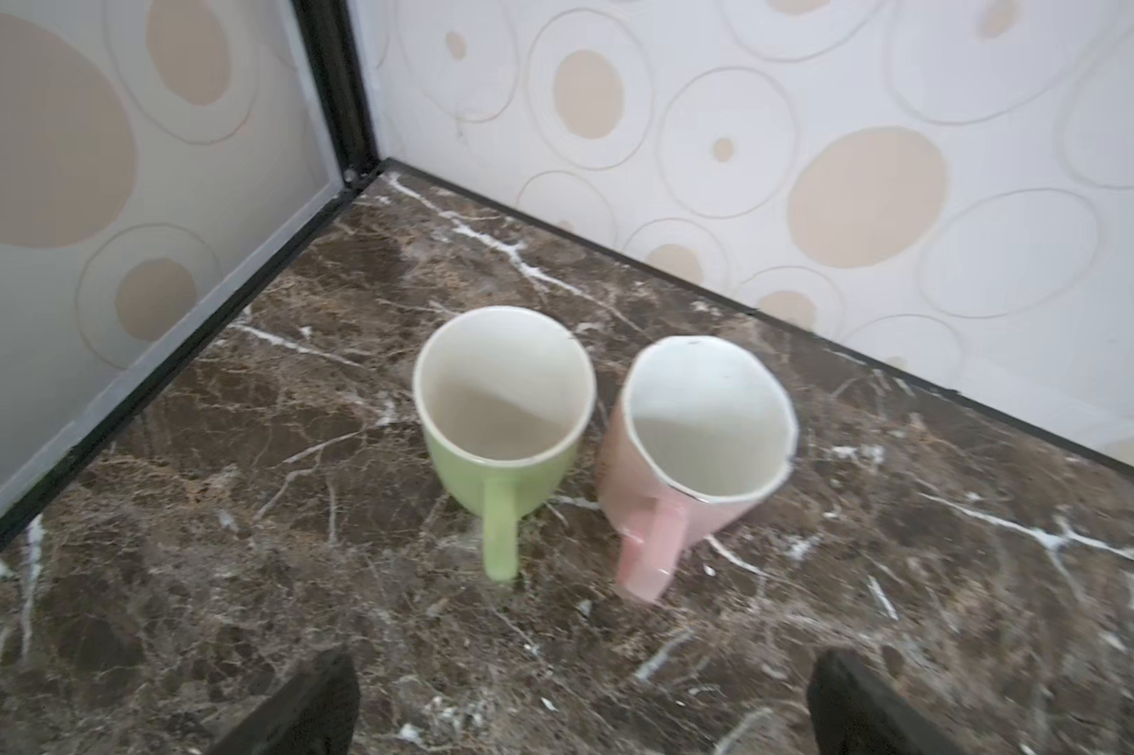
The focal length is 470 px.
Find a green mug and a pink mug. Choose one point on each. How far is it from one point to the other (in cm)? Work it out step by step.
Green mug: pixel (501, 378), depth ≈ 25.8 cm
Pink mug: pixel (704, 427), depth ≈ 25.9 cm
Offset in the image plane ≈ 11.6 cm
Depth offset = 25.9 - 25.8 = 0.1 cm
Distance = √(offset in the image plane² + depth offset²) = √(11.6² + 0.1²) = 11.6 cm
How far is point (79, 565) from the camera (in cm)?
24.1
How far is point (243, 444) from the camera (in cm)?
28.5
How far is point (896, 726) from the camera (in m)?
0.07
